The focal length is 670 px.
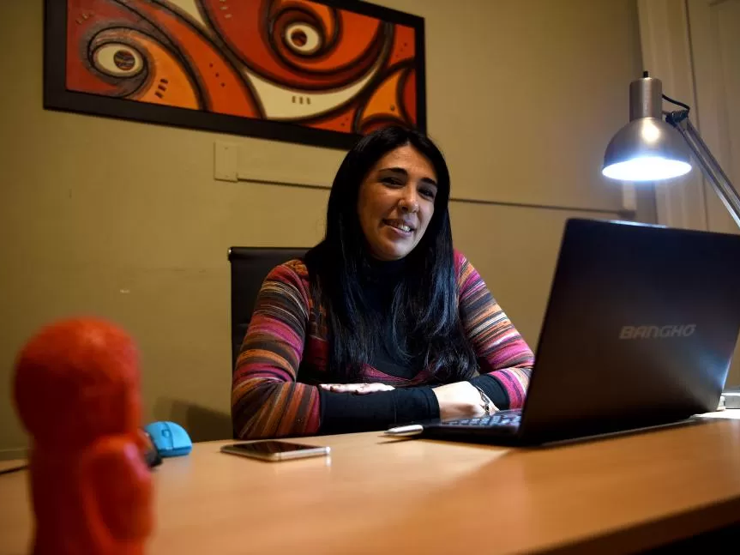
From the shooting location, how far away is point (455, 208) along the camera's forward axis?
249 centimetres

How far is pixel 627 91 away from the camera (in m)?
3.00

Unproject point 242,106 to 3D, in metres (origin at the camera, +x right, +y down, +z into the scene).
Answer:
(-0.40, -0.53, 2.08)

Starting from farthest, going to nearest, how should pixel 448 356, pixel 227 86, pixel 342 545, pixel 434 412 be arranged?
pixel 227 86
pixel 448 356
pixel 434 412
pixel 342 545

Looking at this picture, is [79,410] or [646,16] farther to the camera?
[646,16]

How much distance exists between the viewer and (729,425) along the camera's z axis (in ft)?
2.86

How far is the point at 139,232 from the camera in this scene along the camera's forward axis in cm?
192

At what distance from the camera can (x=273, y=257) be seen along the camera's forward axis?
159 centimetres

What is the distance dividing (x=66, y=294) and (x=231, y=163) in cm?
61

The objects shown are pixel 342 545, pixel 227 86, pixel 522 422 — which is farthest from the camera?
pixel 227 86

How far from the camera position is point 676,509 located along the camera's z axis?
0.42 meters

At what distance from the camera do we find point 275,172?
2.13 metres

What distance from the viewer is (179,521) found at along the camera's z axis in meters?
0.45

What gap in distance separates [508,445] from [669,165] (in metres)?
1.37

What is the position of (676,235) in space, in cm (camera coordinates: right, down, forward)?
(33, -5, 72)

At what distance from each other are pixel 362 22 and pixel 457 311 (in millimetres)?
1252

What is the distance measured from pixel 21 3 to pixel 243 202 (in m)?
0.79

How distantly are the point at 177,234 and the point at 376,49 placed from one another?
3.14ft

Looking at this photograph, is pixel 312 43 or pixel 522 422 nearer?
pixel 522 422

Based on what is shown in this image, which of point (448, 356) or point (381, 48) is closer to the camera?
point (448, 356)

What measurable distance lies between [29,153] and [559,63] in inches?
82.6

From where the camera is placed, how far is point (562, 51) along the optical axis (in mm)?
2857

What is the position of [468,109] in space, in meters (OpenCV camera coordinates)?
(0.38, -0.65, 2.58)
